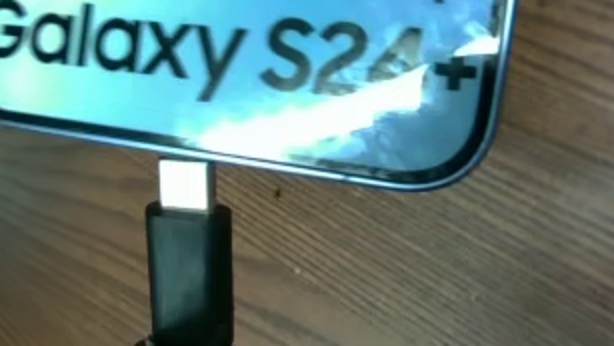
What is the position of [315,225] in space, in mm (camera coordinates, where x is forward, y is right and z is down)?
(269, 2, 21)

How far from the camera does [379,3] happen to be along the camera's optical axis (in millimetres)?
77

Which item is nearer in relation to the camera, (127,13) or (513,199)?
(127,13)

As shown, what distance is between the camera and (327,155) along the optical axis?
8.0 cm

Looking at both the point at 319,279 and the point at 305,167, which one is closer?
the point at 305,167

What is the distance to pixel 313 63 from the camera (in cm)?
8.0

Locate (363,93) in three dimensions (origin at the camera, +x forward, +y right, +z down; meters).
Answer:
(0.079, 0.006, -0.010)

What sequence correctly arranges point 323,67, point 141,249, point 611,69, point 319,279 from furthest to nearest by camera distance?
point 141,249, point 319,279, point 611,69, point 323,67

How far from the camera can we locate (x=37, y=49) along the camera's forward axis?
0.287 feet

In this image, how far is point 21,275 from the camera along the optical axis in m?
0.353

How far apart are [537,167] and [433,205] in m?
0.038

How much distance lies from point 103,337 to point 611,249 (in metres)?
0.231

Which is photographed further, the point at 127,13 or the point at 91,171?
the point at 91,171

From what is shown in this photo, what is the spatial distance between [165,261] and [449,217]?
170 millimetres

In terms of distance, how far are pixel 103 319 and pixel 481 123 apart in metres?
0.288

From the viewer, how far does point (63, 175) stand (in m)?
0.338

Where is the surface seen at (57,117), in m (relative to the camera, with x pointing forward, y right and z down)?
(0.088, -0.035, -0.008)

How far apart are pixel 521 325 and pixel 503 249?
26mm

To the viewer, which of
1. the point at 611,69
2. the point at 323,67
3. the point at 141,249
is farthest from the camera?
the point at 141,249

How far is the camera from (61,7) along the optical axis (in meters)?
0.086

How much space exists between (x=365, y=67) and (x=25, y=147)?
0.321 meters

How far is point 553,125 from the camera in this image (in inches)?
9.00

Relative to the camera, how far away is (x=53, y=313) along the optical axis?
13.41 inches
